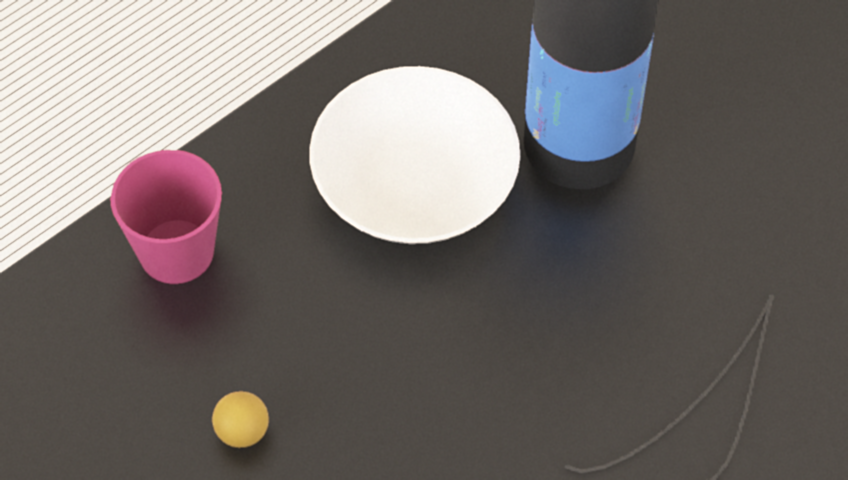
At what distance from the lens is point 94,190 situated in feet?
8.678

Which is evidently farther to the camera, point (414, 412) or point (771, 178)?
point (771, 178)

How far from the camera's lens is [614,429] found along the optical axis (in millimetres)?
1547

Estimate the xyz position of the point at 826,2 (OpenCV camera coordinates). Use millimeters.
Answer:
(330, -194, 1748)

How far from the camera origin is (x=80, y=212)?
2.628 metres

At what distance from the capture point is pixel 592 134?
5.211 feet

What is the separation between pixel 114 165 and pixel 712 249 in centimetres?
120.7

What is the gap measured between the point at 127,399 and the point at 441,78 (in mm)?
350

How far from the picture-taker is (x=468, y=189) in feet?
5.405

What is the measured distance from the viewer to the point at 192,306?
5.244ft

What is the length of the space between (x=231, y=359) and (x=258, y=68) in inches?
47.58

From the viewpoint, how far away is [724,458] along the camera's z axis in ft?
5.036

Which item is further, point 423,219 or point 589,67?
point 423,219

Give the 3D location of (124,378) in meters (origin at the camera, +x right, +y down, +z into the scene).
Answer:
(-0.220, 0.102, 1.567)

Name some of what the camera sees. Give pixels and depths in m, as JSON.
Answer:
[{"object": "cup", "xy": [169, 211], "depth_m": 1.624}]

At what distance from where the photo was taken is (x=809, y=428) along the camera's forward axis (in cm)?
154.7

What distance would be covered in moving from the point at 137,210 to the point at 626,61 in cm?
38.2

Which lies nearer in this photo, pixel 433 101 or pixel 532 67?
pixel 532 67
